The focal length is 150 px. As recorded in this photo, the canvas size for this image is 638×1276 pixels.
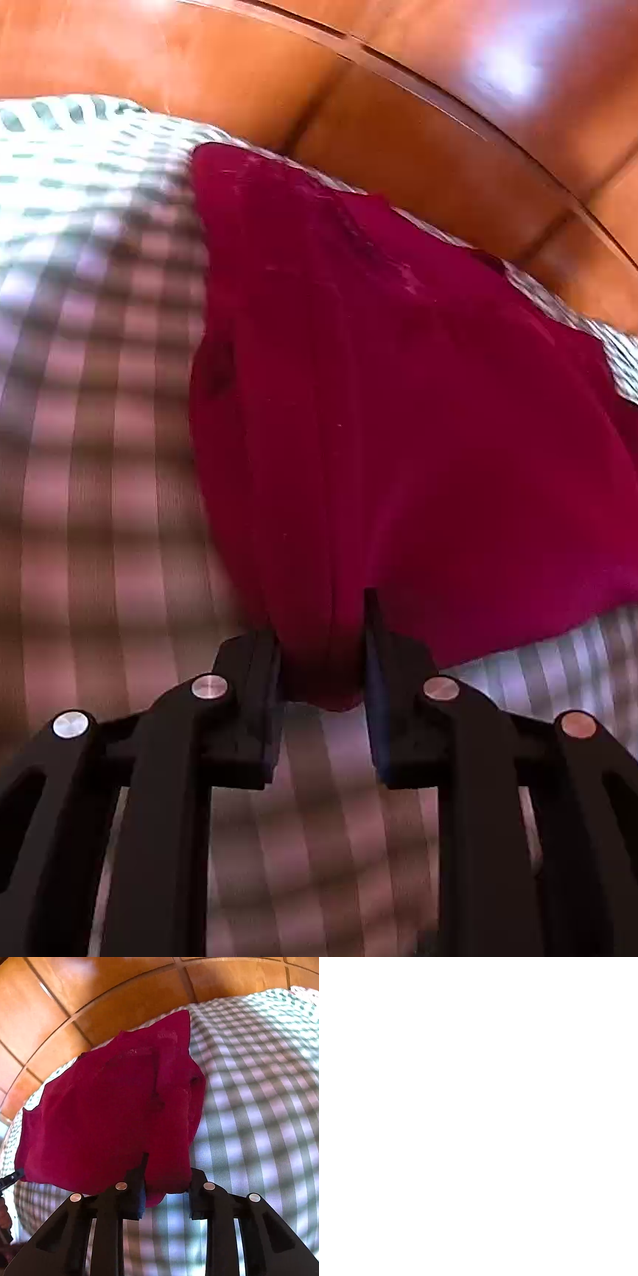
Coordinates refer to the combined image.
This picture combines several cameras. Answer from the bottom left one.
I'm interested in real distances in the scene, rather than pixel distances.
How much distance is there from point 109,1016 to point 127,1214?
529 millimetres

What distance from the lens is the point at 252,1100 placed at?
139 millimetres

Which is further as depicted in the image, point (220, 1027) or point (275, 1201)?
point (220, 1027)

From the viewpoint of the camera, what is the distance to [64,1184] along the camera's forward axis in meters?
0.146

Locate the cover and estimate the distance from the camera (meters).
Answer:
(275, 1104), 0.124 meters

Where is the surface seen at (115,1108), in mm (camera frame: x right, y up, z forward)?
(-45, 8, 151)

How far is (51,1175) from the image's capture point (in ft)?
0.505

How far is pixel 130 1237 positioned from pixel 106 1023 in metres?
0.553

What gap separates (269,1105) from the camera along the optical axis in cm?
12.8

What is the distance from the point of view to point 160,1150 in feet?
0.325

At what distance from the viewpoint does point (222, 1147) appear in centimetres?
12.9

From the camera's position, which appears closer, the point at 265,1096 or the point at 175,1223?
the point at 175,1223

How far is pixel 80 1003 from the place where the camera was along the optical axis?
347mm

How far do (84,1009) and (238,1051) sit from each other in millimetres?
484

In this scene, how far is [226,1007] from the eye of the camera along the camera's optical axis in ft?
0.871

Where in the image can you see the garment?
[106, 1114]

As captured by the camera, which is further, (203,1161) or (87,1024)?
(87,1024)

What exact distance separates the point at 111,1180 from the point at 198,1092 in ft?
0.416

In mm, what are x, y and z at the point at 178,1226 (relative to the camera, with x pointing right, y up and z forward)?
(16, -96, 107)
